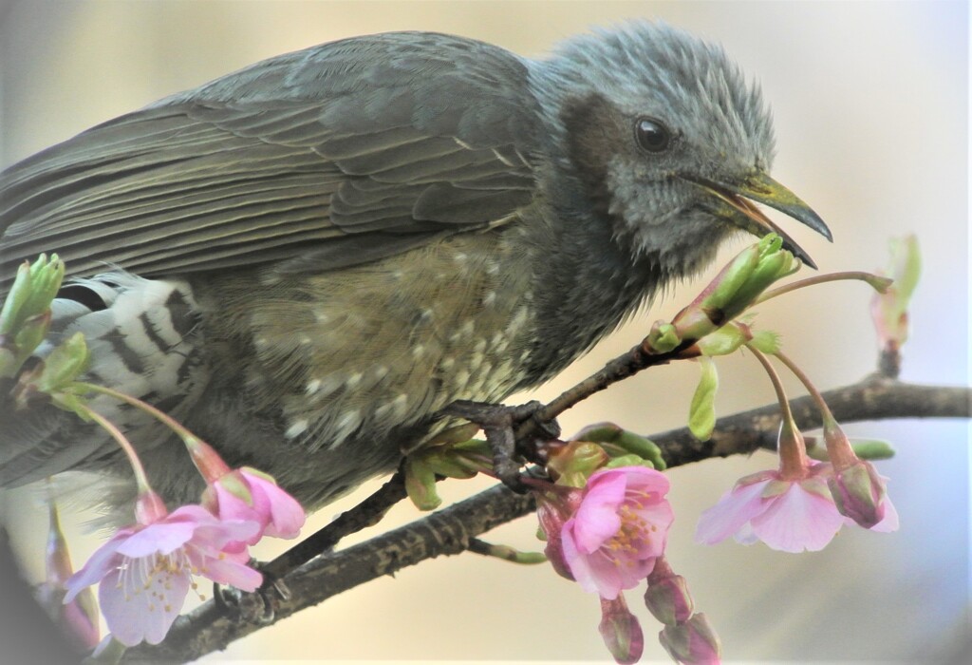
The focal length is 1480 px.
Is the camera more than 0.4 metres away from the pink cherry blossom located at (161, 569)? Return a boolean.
false
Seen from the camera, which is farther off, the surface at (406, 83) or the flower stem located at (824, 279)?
The surface at (406, 83) lies farther out.
